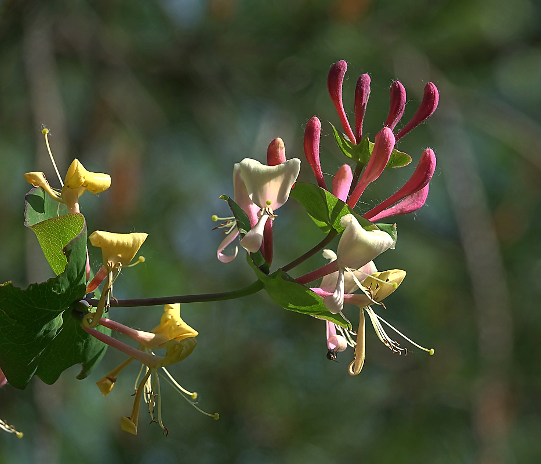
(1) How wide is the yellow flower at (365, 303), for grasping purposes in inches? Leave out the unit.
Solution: 1.1
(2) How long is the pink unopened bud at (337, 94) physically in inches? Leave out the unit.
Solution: 0.9
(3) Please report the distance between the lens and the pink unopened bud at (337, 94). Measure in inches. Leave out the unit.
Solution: 10.7
